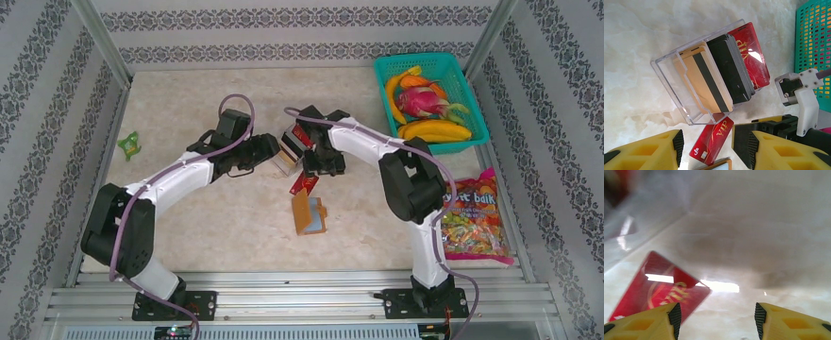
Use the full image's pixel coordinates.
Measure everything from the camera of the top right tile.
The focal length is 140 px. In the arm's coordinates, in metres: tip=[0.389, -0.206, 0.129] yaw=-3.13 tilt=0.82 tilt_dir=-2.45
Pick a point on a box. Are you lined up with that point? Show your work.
Box: at (675, 70)
Where the gripper would land, going straight down: (660, 113)
Offset right in the image ≈ 0.019 m
Offset up in the image ≈ 0.057 m
Image right, in the arm's axes = (cos(yaw), sin(yaw)) = (cos(-3.13), sin(-3.13)) = (-1.000, -0.012)
Image up, in the arm's axes = (-sin(yaw), cos(yaw)) = (0.012, -1.000)
Move = offset right × image right + offset up × image up = 0.019 × (-1.000, -0.012) + 0.057 × (0.012, -1.000) = (-0.018, -0.057) m
New position = tip + move = (0.389, -0.206) + (-0.018, -0.057) = (0.371, -0.263) m
Length of the move = √((-0.018)² + (-0.057)²) = 0.060 m
Lined up (within 0.02 m)? 0.060 ≥ 0.02, so no
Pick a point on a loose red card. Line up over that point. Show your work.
Loose red card: at (712, 143)
Where the gripper would land, going straight down: (660, 113)
Offset right in the image ≈ 0.085 m
Offset up in the image ≈ -0.059 m
Image right, in the arm's axes = (cos(yaw), sin(yaw)) = (cos(-3.13), sin(-3.13)) = (-1.000, -0.012)
Image up, in the arm's axes = (-sin(yaw), cos(yaw)) = (0.012, -1.000)
Move = offset right × image right + offset up × image up = 0.085 × (-1.000, -0.012) + (-0.059) × (0.012, -1.000) = (-0.086, 0.058) m
New position = tip + move = (0.389, -0.206) + (-0.086, 0.058) = (0.303, -0.148) m
Length of the move = √((-0.086)² + 0.058²) = 0.104 m
Already lined up (within 0.02 m)? 0.104 ≥ 0.02, so no
